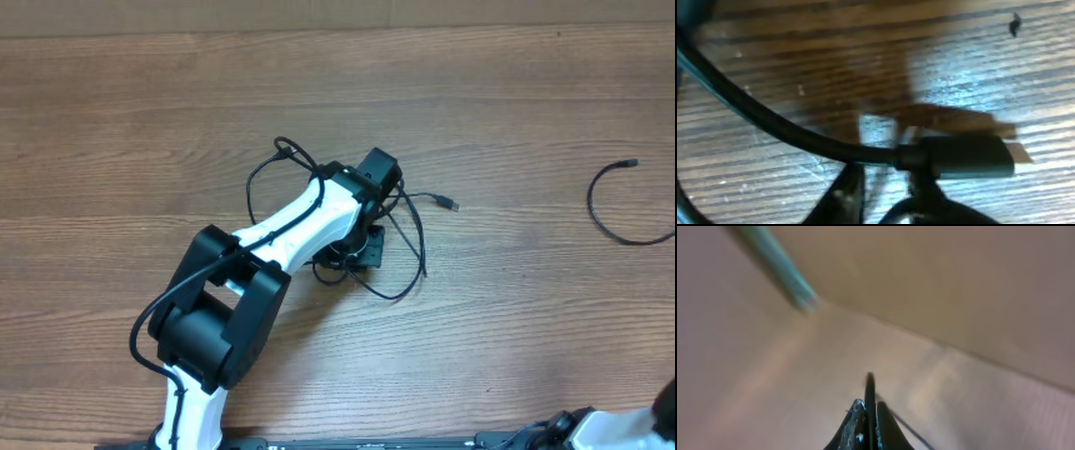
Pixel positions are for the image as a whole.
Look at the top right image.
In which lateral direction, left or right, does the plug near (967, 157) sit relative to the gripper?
right

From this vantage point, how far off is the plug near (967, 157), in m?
0.086

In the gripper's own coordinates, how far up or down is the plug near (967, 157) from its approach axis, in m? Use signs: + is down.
-0.013

